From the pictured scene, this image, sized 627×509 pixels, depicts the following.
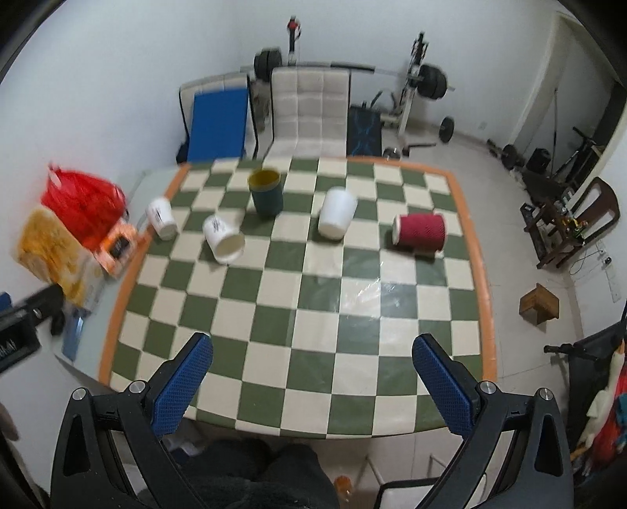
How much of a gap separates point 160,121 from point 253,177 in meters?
0.88

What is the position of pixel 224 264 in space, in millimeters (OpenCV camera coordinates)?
(-182, -1, 498)

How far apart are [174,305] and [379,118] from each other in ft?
7.06

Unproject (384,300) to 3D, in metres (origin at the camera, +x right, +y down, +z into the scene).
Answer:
(0.148, 0.068, 0.458)

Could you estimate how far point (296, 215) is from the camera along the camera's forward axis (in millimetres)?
558

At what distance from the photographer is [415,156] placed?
1869 mm

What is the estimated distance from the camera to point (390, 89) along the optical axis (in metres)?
1.76

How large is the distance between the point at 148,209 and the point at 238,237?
28.4 centimetres

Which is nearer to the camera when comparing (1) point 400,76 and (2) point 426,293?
(2) point 426,293

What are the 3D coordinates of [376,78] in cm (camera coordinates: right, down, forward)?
(62.1, -174.2, 168.5)

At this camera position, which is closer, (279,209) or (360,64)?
(279,209)

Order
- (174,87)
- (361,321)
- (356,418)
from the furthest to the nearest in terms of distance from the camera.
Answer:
(174,87) → (361,321) → (356,418)

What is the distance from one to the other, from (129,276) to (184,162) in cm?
90.1

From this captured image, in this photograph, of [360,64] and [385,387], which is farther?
[360,64]

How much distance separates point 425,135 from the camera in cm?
208.4

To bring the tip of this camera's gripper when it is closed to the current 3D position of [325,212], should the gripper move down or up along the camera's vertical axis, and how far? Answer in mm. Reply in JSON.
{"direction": "up", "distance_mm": 148}

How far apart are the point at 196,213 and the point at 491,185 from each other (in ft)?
8.11

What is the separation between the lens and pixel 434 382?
3.25 inches

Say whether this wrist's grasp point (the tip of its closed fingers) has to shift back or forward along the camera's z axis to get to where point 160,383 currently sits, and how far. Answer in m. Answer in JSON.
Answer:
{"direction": "back", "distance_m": 0.061}

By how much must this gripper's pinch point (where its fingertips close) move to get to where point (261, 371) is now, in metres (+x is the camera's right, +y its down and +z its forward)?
(-0.087, 0.152, 0.266)

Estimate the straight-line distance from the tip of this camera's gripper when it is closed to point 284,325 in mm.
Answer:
320

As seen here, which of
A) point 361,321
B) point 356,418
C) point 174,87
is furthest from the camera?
point 174,87

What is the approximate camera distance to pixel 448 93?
1683 mm

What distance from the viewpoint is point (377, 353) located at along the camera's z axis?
408mm

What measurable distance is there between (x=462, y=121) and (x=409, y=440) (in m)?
2.94

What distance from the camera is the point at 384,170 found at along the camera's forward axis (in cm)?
64.4

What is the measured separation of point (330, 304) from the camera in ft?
1.49
